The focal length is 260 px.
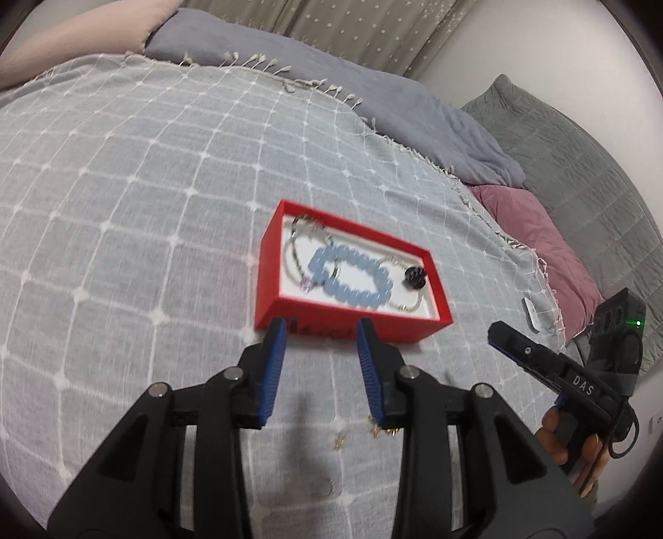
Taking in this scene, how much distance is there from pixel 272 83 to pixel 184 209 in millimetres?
463

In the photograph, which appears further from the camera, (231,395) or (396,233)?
(396,233)

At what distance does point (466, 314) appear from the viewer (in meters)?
0.342

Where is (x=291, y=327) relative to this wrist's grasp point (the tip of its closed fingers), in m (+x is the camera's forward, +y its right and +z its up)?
(0.060, -0.023, -0.016)

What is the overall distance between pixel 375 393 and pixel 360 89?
2.981 ft

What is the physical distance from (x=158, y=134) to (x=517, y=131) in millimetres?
1514

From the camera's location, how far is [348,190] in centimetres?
37.1

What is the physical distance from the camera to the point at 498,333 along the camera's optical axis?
0.518 feet

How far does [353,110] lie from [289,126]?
0.789 feet

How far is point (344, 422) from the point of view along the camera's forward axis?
0.588ft

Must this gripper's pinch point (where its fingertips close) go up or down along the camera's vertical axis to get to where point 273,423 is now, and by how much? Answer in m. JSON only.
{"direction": "down", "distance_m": 0.083}

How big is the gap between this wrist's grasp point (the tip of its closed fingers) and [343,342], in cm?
10.2

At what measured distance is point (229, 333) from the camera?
18.1 cm

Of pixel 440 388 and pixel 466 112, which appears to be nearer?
pixel 440 388

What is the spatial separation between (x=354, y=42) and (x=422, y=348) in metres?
2.270

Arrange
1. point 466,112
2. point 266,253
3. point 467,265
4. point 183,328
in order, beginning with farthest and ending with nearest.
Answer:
point 466,112, point 467,265, point 266,253, point 183,328

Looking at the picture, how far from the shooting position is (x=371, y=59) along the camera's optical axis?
1634 mm

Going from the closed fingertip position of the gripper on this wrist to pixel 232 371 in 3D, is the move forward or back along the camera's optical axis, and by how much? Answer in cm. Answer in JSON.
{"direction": "back", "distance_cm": 5.5}

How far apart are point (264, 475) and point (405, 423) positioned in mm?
137

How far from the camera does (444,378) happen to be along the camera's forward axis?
25.0 cm

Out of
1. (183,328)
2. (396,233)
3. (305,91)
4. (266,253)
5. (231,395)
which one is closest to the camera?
(231,395)

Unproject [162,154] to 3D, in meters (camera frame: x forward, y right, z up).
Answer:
(0.244, -0.190, 0.128)

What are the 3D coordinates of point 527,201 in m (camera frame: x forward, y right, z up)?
(0.737, 0.810, 0.236)

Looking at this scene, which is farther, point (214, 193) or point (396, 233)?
point (396, 233)

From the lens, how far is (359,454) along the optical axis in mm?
166

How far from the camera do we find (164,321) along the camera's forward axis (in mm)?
160

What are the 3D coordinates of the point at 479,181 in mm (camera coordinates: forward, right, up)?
(789, 591, 298)
